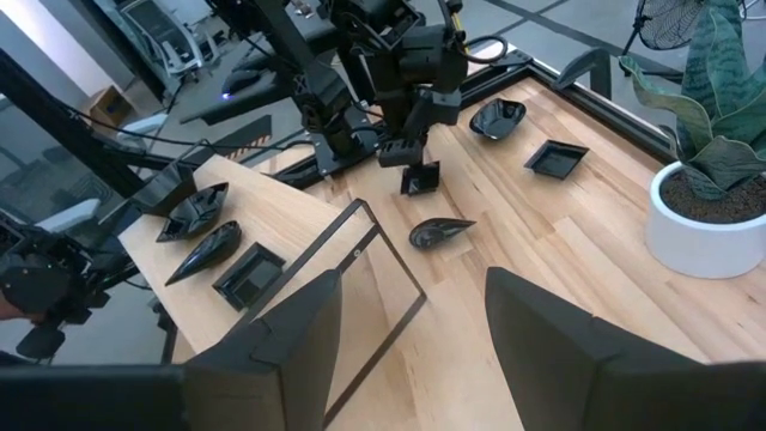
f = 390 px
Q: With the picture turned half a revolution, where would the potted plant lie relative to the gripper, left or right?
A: Left.
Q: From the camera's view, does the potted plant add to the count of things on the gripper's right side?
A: Yes.
